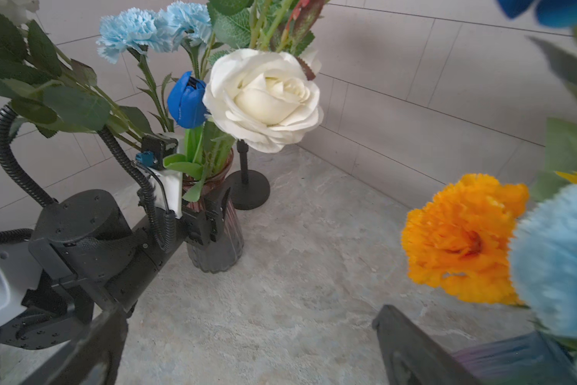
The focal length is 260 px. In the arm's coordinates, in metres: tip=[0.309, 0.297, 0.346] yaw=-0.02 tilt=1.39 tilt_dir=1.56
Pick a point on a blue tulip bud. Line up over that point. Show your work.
Blue tulip bud: pixel (186, 99)
Going straight down, the gripper lands: below the image
Gap right in the image ≈ -0.052 m
Gap up in the image ≈ 0.146 m
Image right, in the arm's axes = (cos(yaw), sin(yaw)) = (cos(-0.02), sin(-0.02)) = (1.000, -0.020)
Image up, in the arm's axes = (-sin(yaw), cos(yaw)) = (0.020, 1.000)
Move = gap right × image right + gap up × image up = -0.052 × (1.000, -0.020) + 0.146 × (0.020, 1.000) = (-0.049, 0.147) m
Target = tip + move = (0.309, 0.297) + (-0.049, 0.147) = (0.260, 0.444) m
Length of the move = √((-0.049)² + 0.147²) = 0.155 m
Lined up before the move (within 0.02 m)? 0.155 ≥ 0.02, so no
